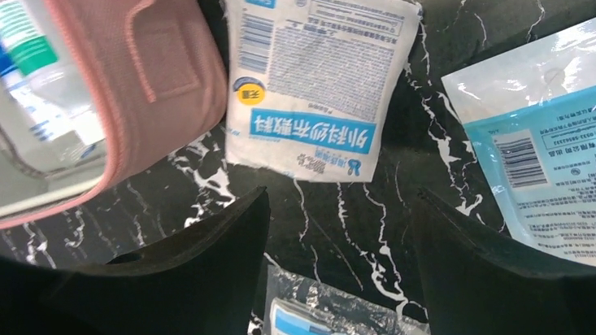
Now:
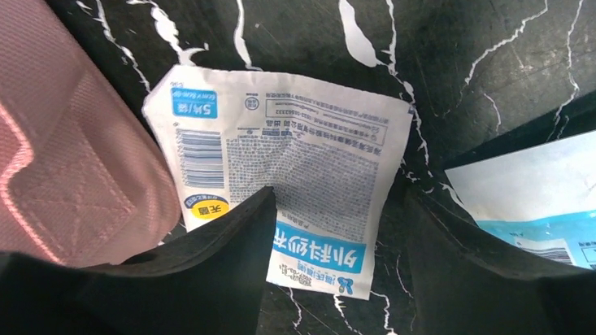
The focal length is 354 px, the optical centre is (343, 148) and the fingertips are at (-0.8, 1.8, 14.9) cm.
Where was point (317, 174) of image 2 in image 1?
[344, 65]
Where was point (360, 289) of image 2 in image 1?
[366, 171]
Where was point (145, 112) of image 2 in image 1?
out of view
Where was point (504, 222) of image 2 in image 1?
[484, 120]
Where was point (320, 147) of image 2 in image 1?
[349, 42]
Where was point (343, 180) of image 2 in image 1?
[365, 67]
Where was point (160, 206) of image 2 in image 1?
[213, 93]
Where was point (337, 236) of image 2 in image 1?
[354, 117]
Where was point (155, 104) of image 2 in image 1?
out of view
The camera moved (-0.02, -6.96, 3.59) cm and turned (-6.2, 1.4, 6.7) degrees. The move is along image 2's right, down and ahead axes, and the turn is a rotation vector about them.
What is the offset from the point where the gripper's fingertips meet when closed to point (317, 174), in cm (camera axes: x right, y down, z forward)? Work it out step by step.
Same point in image 1: (344, 65)
Lens distortion: small
Without the rotation = (344, 65) rotated by (6.2, -1.4, -6.7) degrees = (323, 24)
Parallax in y = 24 - 174 = -150 px
Pixels from centre = 24 - 148 = -124 px
Depth = (focal length × move down - pixels from centre × move ahead) / parallax = (354 × (-6.96) - (-124) × 3.59) / (-150) = (-2463.84 - (-445.16)) / (-150) = -2018.68 / (-150) = 13.5 cm
Right of the camera = (x - centre x) × depth / focal length = (317 - 343) × 13.5 / 354 = -1.0 cm
Down from the camera = (y - centre y) × depth / focal length = (174 - 148) × 13.5 / 354 = 1.0 cm
Offset = (right, down, depth) - fingertips = (-1.0, 1.0, 13.5) - (-0.8, 1.8, 14.9) = (-0.2, -0.8, -1.4) cm
Between the fingers? maybe
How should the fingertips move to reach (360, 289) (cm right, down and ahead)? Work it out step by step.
Same point in image 1: (366, 171)
Lens distortion: small
Without the rotation = (366, 171) rotated by (6.2, -1.4, -6.7) degrees = (358, 130)
Parallax in y = 130 - 289 = -159 px
Pixels from centre = 130 - 148 = -18 px
Depth = (focal length × move down - pixels from centre × move ahead) / parallax = (354 × (-6.96) - (-18) × 3.59) / (-159) = (-2463.84 - (-64.62)) / (-159) = -2399.22 / (-159) = 15.1 cm
Right of the camera = (x - centre x) × depth / focal length = (360 - 343) × 15.1 / 354 = 0.7 cm
Down from the camera = (y - centre y) × depth / focal length = (289 - 148) × 15.1 / 354 = 6.0 cm
Offset = (right, down, depth) - fingertips = (0.7, 6.0, 15.1) - (-0.8, 1.8, 14.9) = (1.5, 4.2, 0.2) cm
Between the fingers? no
